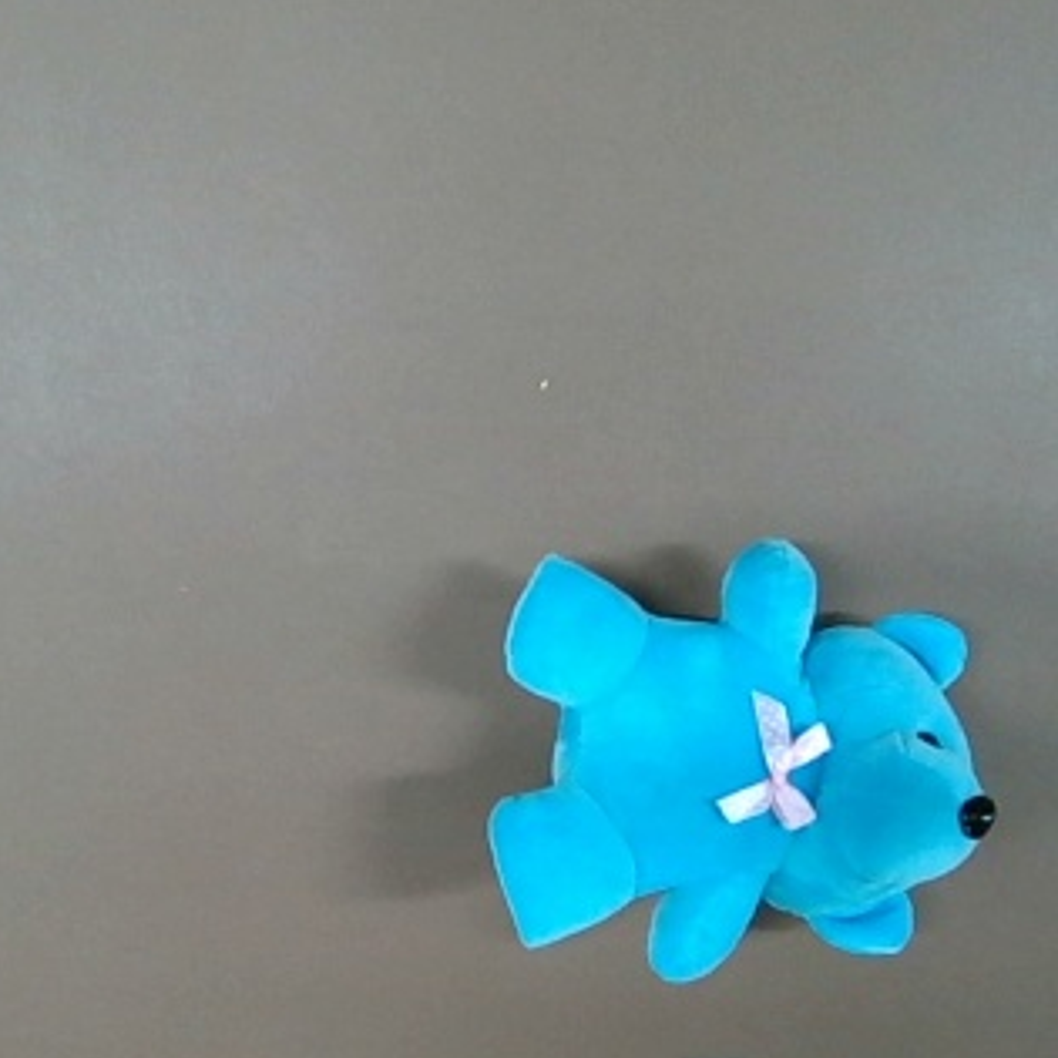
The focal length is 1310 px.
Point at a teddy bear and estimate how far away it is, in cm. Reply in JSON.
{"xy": [737, 760], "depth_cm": 50.3}
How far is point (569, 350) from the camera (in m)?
0.521
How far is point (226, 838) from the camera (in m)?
0.563
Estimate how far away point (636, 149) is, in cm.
50.7
